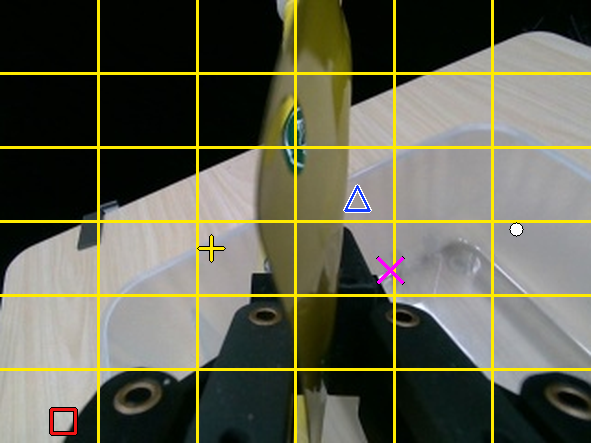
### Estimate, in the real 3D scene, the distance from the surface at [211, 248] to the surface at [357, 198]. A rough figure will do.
87 millimetres

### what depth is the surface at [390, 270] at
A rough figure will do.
279 millimetres

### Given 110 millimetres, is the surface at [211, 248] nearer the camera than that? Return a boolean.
False

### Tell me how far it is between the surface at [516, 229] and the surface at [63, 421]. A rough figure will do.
312 millimetres

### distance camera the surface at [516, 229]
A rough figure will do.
249 millimetres

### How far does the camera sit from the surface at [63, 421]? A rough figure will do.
253 millimetres

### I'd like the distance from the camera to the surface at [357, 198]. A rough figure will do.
231 millimetres

